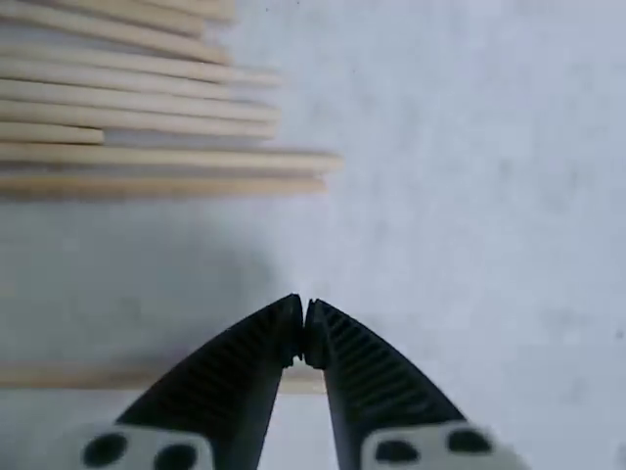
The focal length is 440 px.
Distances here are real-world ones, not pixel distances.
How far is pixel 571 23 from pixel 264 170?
5.89 inches

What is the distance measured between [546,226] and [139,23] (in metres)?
0.164

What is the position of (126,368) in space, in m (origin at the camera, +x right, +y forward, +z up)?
(-0.057, 0.128, -0.039)

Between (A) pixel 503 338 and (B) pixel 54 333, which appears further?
(A) pixel 503 338

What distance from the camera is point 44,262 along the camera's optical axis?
0.123 metres

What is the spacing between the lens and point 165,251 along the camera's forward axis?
133mm

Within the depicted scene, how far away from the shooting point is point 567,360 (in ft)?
0.592

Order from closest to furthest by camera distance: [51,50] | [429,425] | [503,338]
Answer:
[429,425], [51,50], [503,338]

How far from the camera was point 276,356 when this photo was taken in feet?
0.363

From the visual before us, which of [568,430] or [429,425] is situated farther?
[568,430]

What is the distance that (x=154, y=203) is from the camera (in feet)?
0.434

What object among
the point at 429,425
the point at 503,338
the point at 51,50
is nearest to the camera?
the point at 429,425

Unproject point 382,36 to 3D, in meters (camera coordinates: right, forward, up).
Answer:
(0.021, 0.159, 0.071)

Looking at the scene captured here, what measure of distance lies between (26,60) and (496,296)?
17.1cm

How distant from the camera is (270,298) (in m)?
0.142

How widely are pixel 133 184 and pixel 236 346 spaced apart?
0.059 m

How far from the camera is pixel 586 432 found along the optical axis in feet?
0.598

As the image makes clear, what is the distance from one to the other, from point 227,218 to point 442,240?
79 mm

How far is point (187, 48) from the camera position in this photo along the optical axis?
13.5 centimetres

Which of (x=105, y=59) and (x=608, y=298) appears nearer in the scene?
(x=105, y=59)

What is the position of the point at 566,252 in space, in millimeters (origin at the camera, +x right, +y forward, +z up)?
(100, 182, -7)

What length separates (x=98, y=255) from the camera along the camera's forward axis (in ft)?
0.417

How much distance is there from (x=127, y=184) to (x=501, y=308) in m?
0.140
